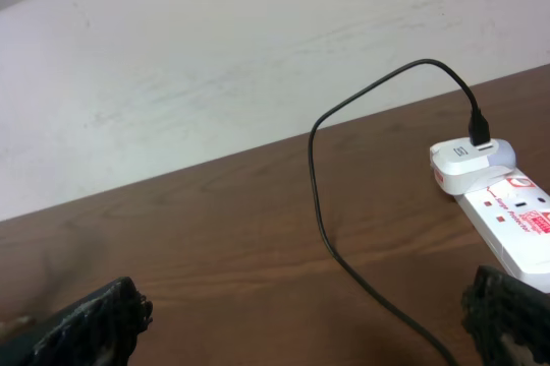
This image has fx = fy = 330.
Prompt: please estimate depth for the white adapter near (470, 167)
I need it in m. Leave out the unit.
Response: 0.301

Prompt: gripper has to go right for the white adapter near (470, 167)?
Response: Yes

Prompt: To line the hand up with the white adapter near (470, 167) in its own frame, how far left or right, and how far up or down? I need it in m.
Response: right: 0.157, down: 0.042

